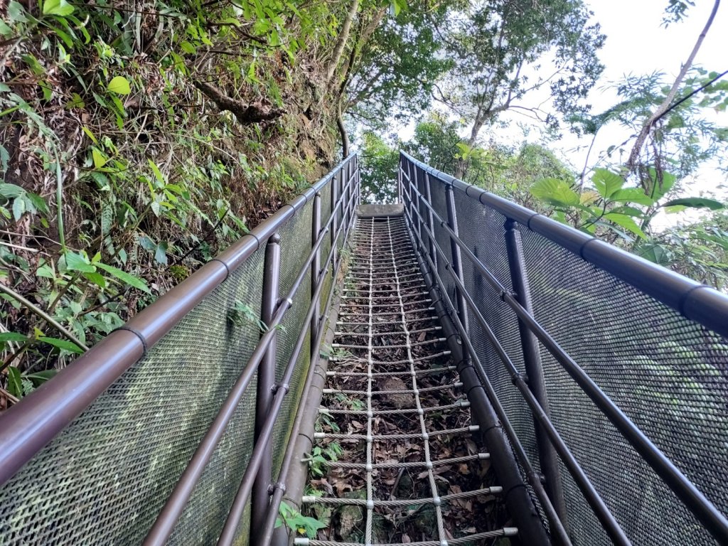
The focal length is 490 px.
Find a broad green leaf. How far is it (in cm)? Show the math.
Position in the image: (124, 276)
Edge pixels: (97, 263), (151, 293)
Size in pixels = sqrt((151 - 97)^2 + (293 - 263)^2) = 62 px
True size: about 18.0 cm
Depth = focal length * true size / size in pixels = 490 * 18.0 / 62 = 142.3 cm
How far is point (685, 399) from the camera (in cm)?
131.8
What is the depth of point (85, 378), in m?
0.994
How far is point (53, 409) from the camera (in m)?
0.927
